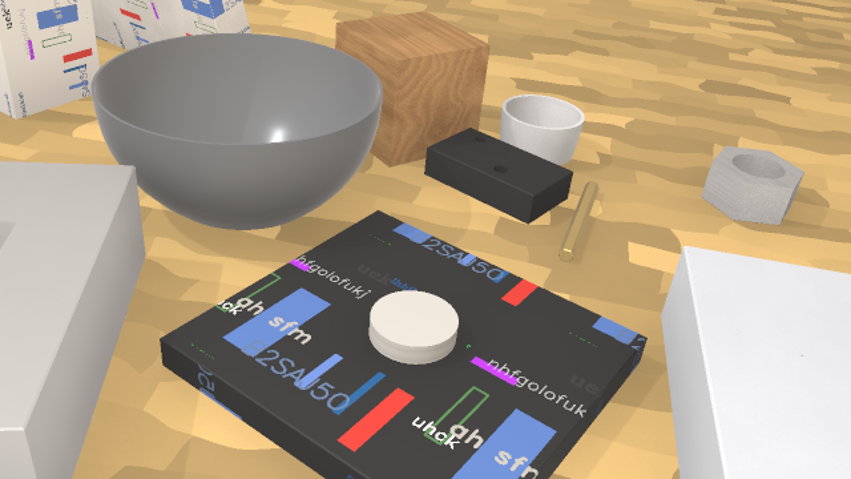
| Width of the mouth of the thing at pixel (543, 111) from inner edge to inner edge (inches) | 1.5 inches |
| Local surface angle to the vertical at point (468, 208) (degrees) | 90 degrees |
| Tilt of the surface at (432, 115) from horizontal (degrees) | 90 degrees |
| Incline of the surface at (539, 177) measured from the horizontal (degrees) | 0 degrees |
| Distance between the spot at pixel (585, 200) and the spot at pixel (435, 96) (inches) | 3.4 inches |
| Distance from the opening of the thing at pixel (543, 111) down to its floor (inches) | 0.6 inches |
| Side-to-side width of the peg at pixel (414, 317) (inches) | 1.2 inches |
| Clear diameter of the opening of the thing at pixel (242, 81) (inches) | 4.5 inches |
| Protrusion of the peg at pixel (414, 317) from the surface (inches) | 0.3 inches |
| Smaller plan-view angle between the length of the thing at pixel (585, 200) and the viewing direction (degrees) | 16 degrees |
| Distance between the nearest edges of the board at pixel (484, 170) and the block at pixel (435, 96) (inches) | 0.2 inches |
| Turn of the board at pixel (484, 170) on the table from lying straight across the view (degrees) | 40 degrees |
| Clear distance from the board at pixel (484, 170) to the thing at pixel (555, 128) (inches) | 0.5 inches |
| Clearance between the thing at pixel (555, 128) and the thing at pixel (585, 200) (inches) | 1.0 inches |
